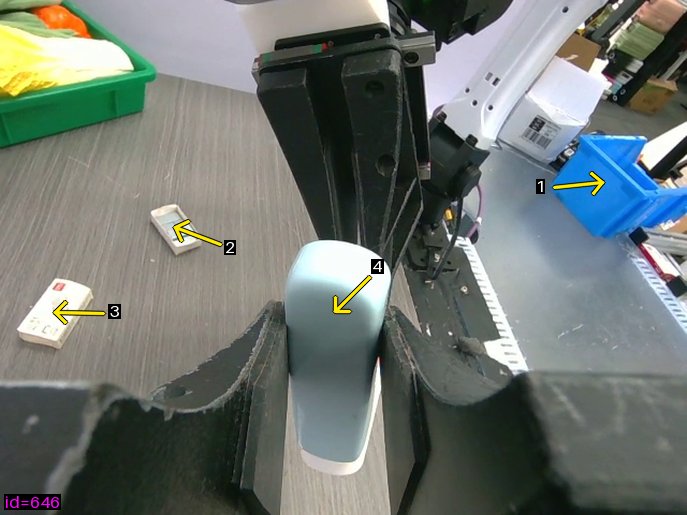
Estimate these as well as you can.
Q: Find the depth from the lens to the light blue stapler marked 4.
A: About 0.115 metres.
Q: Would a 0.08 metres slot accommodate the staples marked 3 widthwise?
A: yep
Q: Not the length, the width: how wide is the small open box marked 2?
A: Around 0.035 metres across.
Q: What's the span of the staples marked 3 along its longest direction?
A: About 0.057 metres.
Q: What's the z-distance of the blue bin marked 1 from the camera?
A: Roughly 0.706 metres.
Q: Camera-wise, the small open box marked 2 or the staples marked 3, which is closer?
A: The staples are nearer the lens.
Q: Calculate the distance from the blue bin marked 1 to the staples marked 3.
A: I'd say 0.785 metres.
